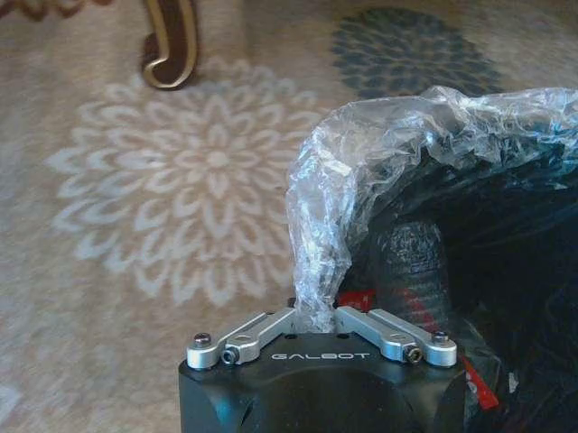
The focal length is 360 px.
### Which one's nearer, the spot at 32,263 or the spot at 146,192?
spot at 32,263

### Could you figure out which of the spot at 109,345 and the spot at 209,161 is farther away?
spot at 209,161

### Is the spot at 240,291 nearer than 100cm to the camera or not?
Yep.

